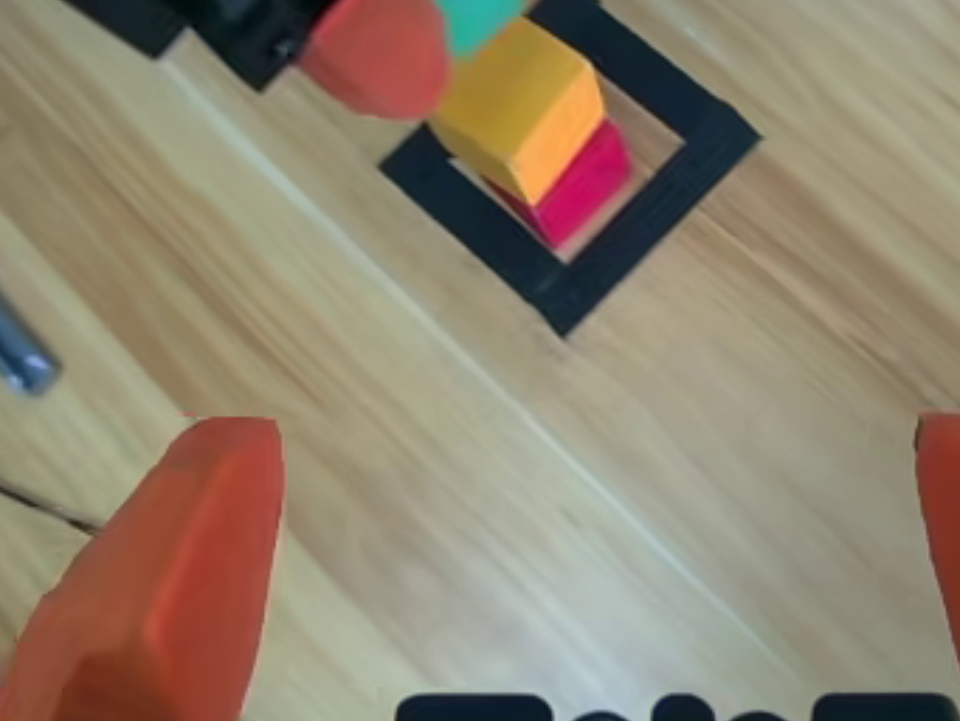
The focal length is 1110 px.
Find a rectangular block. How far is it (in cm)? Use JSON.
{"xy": [598, 173], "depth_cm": 37.6}
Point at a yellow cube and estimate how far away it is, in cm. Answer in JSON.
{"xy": [522, 105], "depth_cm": 33.0}
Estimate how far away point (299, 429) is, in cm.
40.8
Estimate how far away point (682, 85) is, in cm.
40.6
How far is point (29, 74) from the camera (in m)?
0.46
